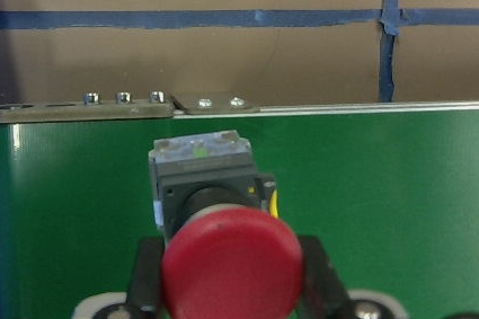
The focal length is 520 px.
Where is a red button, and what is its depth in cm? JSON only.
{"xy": [232, 266], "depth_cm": 13.5}
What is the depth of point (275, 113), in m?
0.231
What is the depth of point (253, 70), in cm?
30.0
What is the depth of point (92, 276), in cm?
22.6
